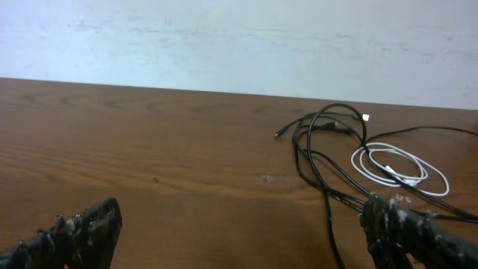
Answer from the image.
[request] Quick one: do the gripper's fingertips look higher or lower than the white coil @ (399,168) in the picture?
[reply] lower
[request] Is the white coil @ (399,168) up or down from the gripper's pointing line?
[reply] down
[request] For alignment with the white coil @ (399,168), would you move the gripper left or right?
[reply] right
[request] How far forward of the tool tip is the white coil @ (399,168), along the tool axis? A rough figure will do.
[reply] 10 in
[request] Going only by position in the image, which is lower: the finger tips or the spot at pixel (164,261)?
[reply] the spot at pixel (164,261)
